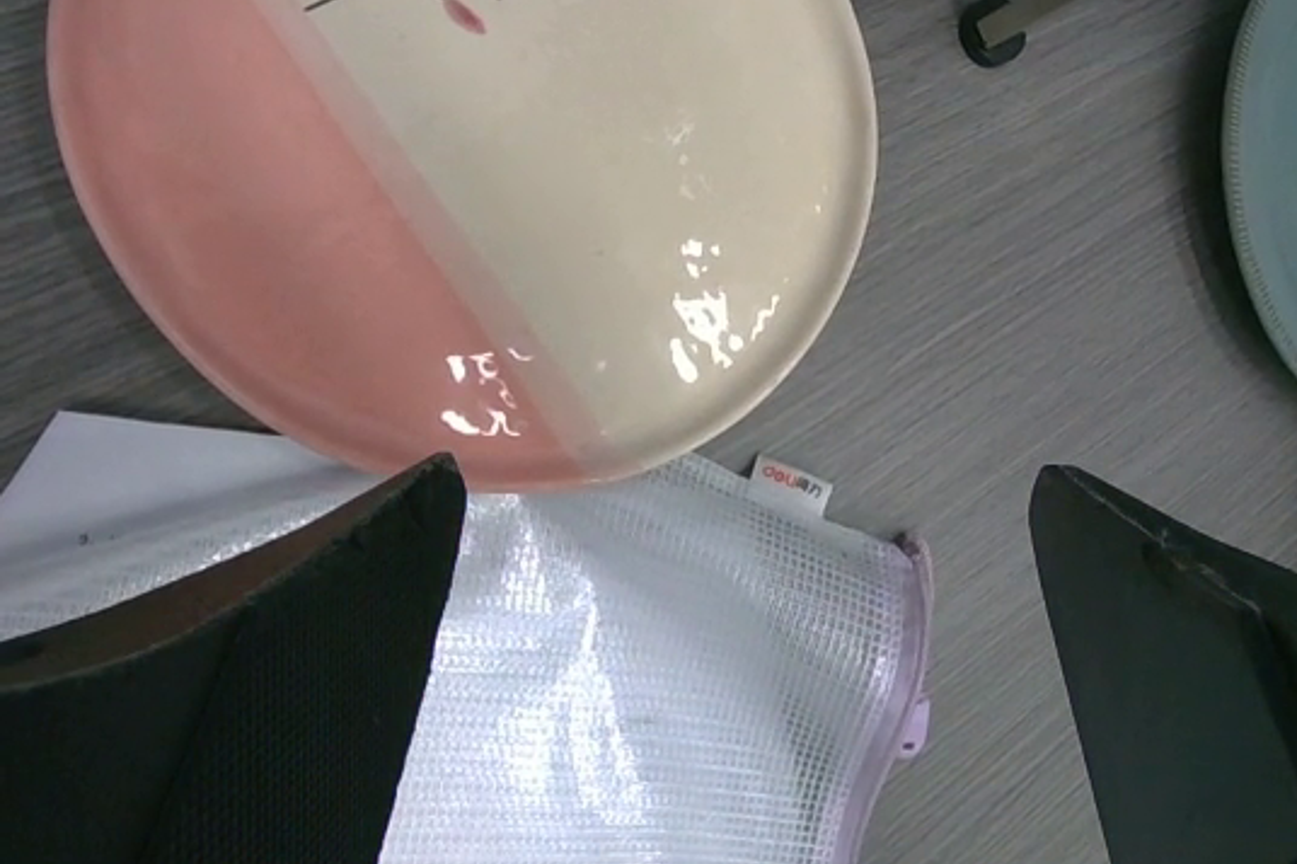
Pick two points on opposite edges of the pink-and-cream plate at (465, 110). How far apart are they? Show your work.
Actual size: about 21.3 cm
Edges: (59, 133), (874, 133)
Size in pixels = 874 - 59 = 815 px
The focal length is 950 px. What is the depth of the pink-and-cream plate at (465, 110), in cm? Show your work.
Depth = focal length * actual size / size in pixels = 950 * 21.3 / 815 = 24.8 cm
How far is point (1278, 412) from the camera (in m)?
0.385
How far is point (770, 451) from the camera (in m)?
0.297
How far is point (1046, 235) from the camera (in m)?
0.339
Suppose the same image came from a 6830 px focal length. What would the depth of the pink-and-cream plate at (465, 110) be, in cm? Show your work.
Depth = focal length * actual size / size in pixels = 6830 * 21.3 / 815 = 178.5 cm
